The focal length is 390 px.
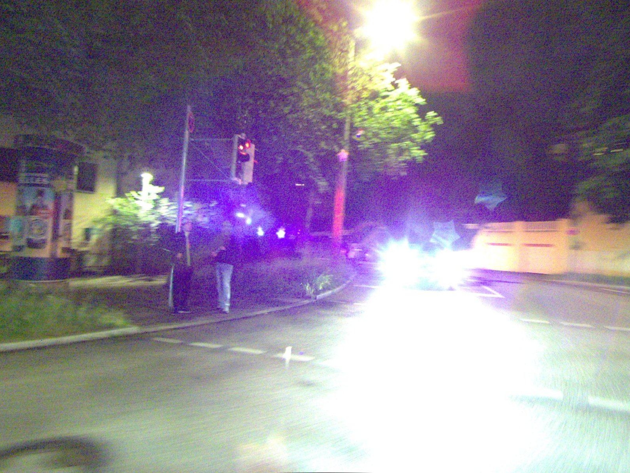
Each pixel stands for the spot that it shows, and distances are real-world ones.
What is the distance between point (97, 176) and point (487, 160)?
2814 centimetres

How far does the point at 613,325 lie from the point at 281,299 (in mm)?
6749

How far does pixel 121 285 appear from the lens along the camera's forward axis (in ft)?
41.0

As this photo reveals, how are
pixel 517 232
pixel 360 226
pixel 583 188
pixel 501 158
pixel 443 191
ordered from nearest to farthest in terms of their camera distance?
1. pixel 583 188
2. pixel 517 232
3. pixel 501 158
4. pixel 443 191
5. pixel 360 226

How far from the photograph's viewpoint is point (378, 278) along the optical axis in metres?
14.0

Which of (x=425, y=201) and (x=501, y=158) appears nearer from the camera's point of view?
(x=501, y=158)

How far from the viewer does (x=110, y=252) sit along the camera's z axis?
53.5 ft

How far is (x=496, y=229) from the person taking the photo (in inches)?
1198

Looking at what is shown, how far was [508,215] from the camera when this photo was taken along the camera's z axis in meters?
33.7

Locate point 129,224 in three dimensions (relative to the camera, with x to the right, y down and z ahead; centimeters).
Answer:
(-799, -50, 1701)

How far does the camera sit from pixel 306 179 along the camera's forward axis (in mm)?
17744

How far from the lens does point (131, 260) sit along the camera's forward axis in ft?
56.1

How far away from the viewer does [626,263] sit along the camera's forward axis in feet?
75.5

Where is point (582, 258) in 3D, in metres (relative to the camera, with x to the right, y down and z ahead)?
(17.75, 1.41, 25.18)

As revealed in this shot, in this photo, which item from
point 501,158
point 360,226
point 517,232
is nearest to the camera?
point 517,232

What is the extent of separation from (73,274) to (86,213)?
9.09ft

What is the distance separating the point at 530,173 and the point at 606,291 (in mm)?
23473

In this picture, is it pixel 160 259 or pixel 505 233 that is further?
pixel 505 233

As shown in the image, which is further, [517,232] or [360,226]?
[360,226]

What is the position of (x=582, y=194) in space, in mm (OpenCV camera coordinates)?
(11955, -1791, 16948)

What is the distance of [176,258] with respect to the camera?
7599 mm

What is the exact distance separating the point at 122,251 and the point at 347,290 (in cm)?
1312

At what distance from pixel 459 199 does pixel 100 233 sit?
2925 centimetres
